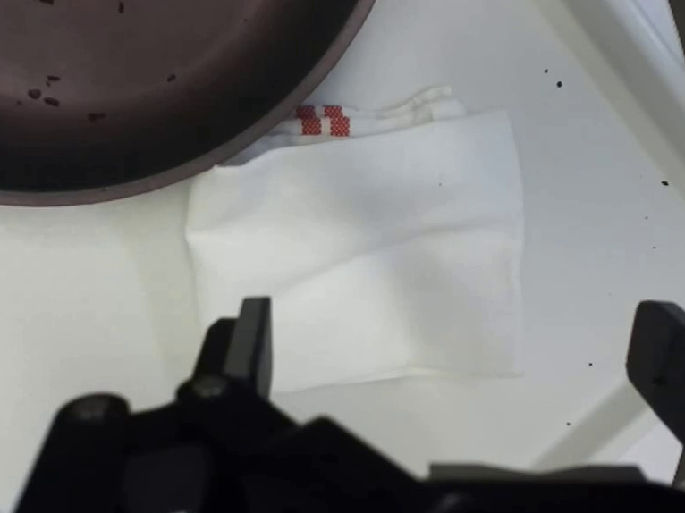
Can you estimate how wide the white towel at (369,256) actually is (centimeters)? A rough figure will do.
It's about 18 cm across.
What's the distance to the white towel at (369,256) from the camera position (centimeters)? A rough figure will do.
The camera is 35 cm from the white towel at (369,256).
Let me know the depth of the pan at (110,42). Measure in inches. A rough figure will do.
It's about 13 in away.
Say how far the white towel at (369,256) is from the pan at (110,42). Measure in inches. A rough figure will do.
They're about 7 in apart.
